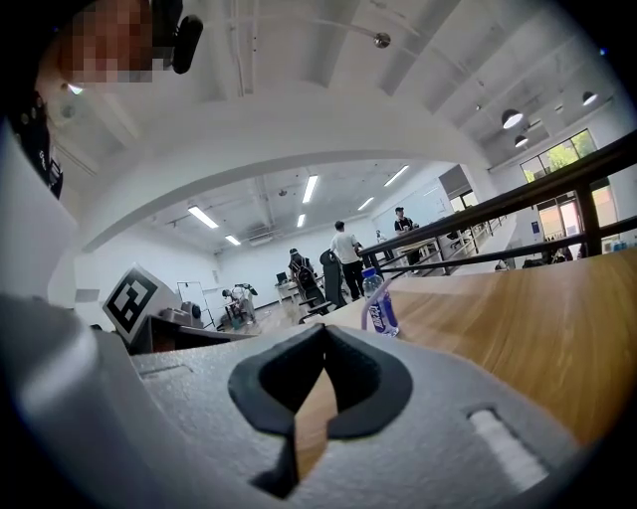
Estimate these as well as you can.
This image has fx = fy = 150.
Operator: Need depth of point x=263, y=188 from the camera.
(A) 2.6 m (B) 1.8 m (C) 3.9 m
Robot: (C)
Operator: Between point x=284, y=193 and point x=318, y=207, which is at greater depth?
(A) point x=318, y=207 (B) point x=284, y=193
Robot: (A)
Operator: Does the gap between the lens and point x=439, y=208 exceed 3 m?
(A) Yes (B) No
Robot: (A)
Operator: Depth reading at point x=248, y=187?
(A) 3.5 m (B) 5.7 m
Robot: (A)
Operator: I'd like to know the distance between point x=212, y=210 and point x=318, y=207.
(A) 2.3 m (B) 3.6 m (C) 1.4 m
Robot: (B)
